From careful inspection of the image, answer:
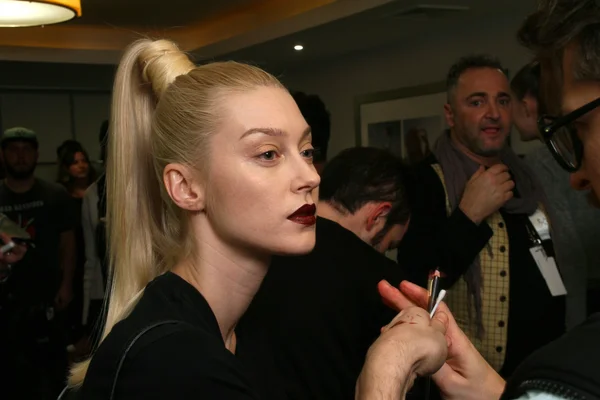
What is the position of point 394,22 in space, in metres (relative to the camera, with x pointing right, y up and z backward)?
(0.56, 1.06, -4.29)

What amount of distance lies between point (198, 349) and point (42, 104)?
682 centimetres

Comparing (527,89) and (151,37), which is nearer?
(151,37)

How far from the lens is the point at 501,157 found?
2.42 metres

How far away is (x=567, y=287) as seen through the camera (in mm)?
2330

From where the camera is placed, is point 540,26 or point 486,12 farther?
point 486,12

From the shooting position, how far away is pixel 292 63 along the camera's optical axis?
6.12m

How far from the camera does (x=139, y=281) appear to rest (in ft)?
3.94

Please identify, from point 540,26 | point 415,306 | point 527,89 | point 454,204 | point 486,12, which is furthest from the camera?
point 486,12

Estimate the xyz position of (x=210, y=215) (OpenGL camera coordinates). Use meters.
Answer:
(-0.14, -0.02, -1.10)

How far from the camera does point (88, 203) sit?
13.0 ft

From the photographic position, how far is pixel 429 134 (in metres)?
4.71

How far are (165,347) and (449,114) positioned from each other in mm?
1790

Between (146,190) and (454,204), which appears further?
(454,204)

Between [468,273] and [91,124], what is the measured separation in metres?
5.90

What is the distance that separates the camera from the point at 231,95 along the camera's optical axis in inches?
43.3

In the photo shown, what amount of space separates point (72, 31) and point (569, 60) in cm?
584

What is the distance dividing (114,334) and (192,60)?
0.55 m

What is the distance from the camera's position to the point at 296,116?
111 cm

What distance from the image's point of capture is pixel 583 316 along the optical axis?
231 cm

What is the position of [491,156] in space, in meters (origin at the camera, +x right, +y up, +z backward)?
(0.63, 0.14, -2.37)

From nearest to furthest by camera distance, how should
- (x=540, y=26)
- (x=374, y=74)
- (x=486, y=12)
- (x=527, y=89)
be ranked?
(x=540, y=26) < (x=527, y=89) < (x=486, y=12) < (x=374, y=74)

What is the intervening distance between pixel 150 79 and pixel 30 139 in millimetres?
2990
